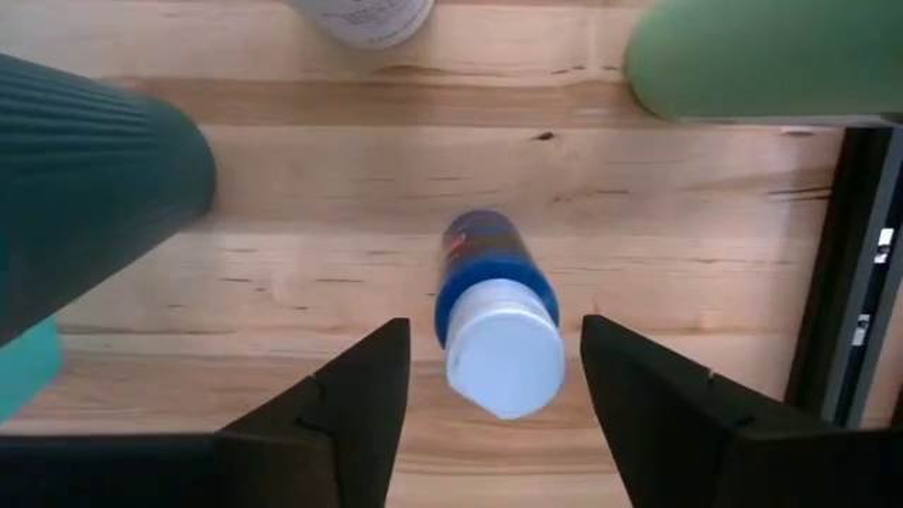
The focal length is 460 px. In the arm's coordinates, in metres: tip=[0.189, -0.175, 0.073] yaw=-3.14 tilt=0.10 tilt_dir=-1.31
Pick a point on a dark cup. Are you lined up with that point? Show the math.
Dark cup: at (85, 198)
Where the gripper would land: (503, 333)
Gap right in the picture ≈ -0.099 m
Gap up in the picture ≈ 0.031 m
Picture right, in the arm's axes = (cos(yaw), sin(yaw)) = (cos(-3.14), sin(-3.14)) = (-1.000, -0.002)
Picture up, in the arm's axes = (-sin(yaw), cos(yaw)) = (0.002, -1.000)
Move = gap right × picture right + gap up × picture up = -0.099 × (-1.000, -0.002) + 0.031 × (0.002, -1.000) = (0.099, -0.031) m
Target = tip + move = (0.189, -0.175) + (0.099, -0.031) = (0.288, -0.206) m
Distance to move = √(0.099² + (-0.031)²) = 0.104 m
Lined up (within 0.02 m)? 0.104 ≥ 0.02, so no
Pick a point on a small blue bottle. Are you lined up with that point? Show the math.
Small blue bottle: at (493, 318)
Where the gripper would land: (503, 333)
Gap right in the picture ≈ -0.003 m
Gap up in the picture ≈ 0.008 m
Picture right, in the arm's axes = (cos(yaw), sin(yaw)) = (cos(-3.14), sin(-3.14)) = (-1.000, -0.002)
Picture up, in the arm's axes = (-sin(yaw), cos(yaw)) = (0.002, -1.000)
Move = gap right × picture right + gap up × picture up = -0.003 × (-1.000, -0.002) + 0.008 × (0.002, -1.000) = (0.003, -0.008) m
Target = tip + move = (0.189, -0.175) + (0.003, -0.008) = (0.192, -0.183) m
Distance to move = √(0.003² + (-0.008)²) = 0.009 m
Lined up (within 0.02 m)? 0.009 < 0.02, so yes
